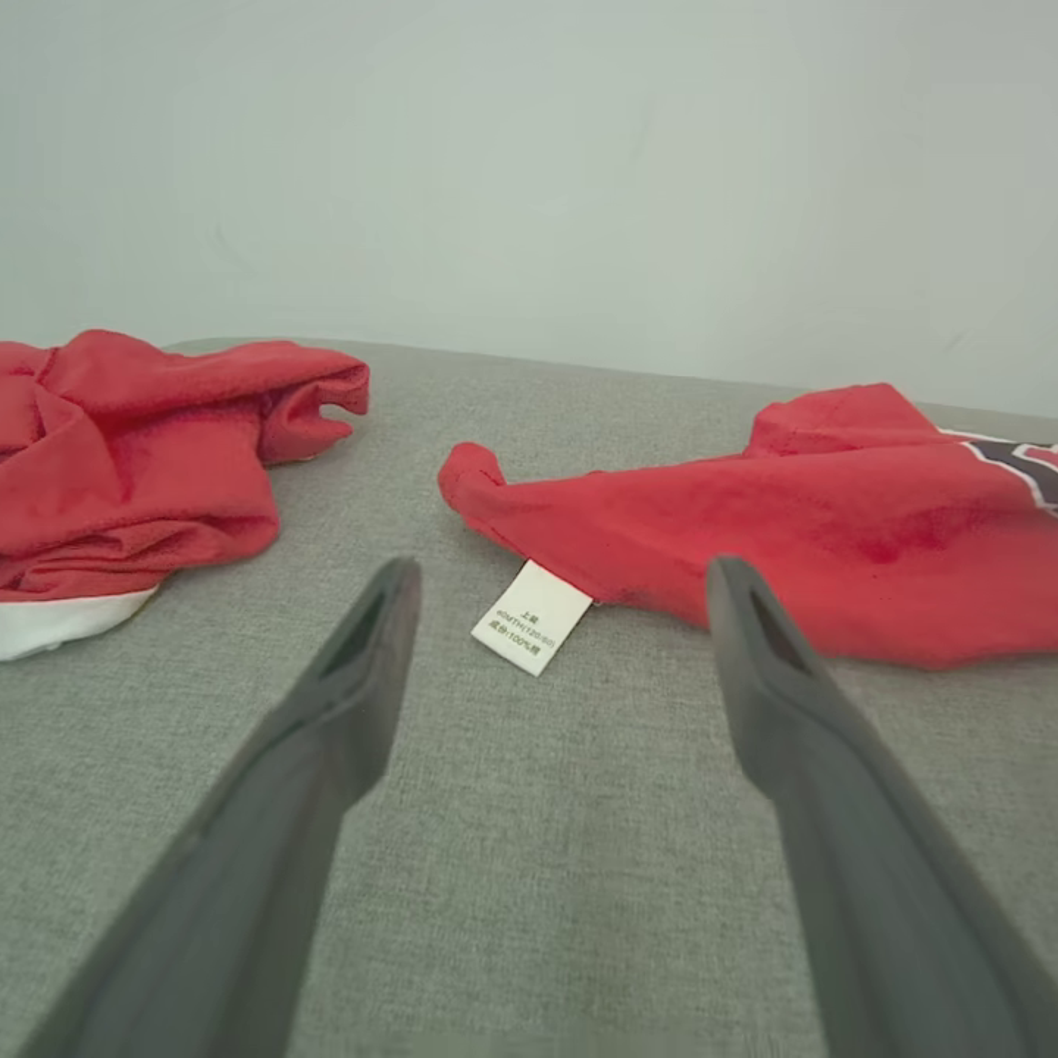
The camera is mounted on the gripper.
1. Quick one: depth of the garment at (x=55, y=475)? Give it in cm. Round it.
23 cm
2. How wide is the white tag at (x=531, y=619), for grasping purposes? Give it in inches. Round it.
1 in
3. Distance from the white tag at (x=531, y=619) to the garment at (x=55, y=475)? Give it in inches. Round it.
7 in
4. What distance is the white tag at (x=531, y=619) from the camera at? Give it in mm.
233 mm
